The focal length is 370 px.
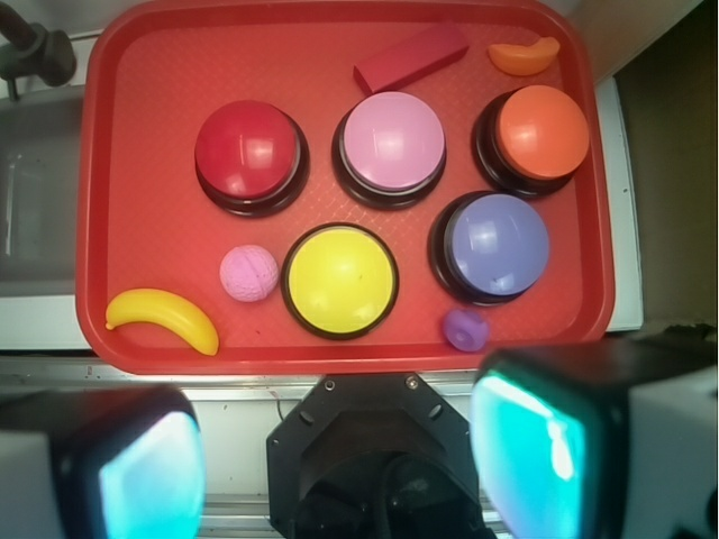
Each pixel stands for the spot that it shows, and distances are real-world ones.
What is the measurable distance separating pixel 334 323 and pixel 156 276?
0.474 ft

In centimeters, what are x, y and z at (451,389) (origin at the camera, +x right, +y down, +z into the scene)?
(8.4, 8.8, 28.2)

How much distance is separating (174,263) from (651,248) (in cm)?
38.4

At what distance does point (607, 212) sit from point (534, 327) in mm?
105

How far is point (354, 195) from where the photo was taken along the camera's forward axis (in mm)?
279

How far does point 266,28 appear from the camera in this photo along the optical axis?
11.60 inches

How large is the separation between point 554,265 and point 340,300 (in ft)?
0.57

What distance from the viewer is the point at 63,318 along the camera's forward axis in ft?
0.93

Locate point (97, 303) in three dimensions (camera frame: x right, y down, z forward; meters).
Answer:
(-0.184, 0.022, 0.270)

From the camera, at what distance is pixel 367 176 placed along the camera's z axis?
256 millimetres

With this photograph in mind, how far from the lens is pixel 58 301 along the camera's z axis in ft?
0.94

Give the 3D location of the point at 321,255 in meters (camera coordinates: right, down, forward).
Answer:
(-0.013, -0.013, 0.251)

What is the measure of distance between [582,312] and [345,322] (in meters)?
0.19

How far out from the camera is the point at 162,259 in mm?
282

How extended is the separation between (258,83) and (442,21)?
6.35 inches

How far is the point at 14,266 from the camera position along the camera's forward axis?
0.940ft

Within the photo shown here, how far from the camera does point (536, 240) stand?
25.4cm

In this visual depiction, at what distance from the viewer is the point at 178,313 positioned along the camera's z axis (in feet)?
0.85
